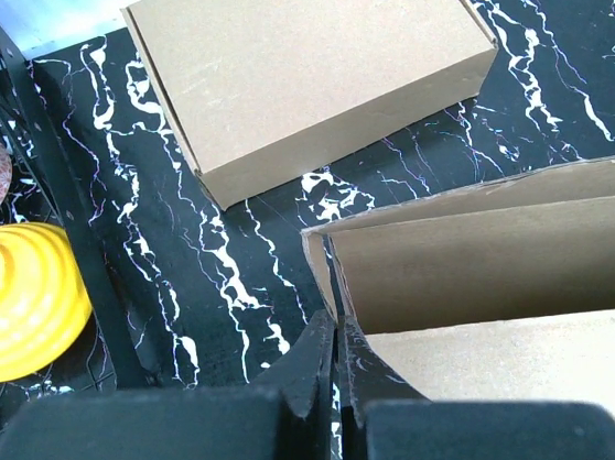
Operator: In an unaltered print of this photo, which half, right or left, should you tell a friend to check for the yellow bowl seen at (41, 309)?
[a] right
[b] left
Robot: b
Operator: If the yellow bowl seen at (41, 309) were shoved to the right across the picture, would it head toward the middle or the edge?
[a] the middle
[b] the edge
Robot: a
